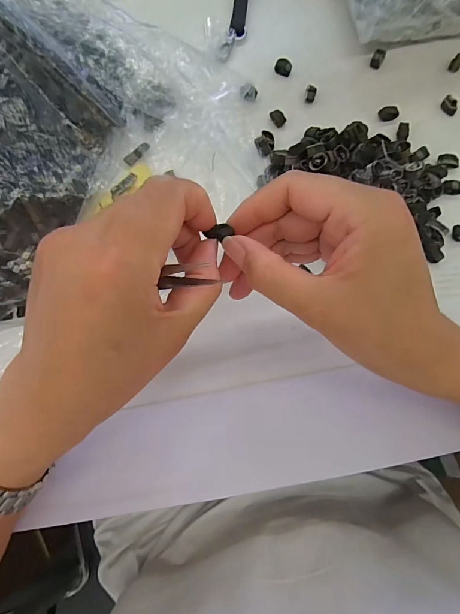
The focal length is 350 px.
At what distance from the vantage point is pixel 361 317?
7.12 inches

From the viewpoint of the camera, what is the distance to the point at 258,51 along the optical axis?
386 mm

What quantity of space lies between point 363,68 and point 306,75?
6.1 centimetres

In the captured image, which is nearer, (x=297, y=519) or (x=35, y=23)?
(x=35, y=23)

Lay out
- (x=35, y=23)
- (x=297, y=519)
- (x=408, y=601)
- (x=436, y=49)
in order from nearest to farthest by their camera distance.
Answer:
1. (x=408, y=601)
2. (x=35, y=23)
3. (x=297, y=519)
4. (x=436, y=49)

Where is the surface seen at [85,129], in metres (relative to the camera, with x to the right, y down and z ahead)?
(-0.125, -0.154, 0.308)

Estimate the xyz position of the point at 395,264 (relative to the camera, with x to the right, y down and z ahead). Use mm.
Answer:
(79, -20, 170)

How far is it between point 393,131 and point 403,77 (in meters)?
0.069

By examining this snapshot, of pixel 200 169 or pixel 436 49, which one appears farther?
pixel 436 49

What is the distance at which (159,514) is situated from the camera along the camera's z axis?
409 millimetres

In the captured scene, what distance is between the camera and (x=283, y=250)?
0.232 metres

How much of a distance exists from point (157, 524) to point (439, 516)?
11.71 inches

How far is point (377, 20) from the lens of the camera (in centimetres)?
34.4

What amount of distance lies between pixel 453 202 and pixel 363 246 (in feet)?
0.709

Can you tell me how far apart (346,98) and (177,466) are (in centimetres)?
38.8

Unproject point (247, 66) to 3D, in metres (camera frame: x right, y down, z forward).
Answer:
(0.019, -0.256, 0.380)

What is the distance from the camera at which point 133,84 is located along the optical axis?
1.022 ft

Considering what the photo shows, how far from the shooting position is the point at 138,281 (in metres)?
0.150

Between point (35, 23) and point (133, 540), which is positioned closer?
point (35, 23)

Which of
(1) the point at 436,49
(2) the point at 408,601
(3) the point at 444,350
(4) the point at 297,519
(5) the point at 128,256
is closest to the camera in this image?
(5) the point at 128,256

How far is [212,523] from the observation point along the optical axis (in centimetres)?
37.5

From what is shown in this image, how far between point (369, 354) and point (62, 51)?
1.084 ft

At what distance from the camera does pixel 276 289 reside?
0.190 metres
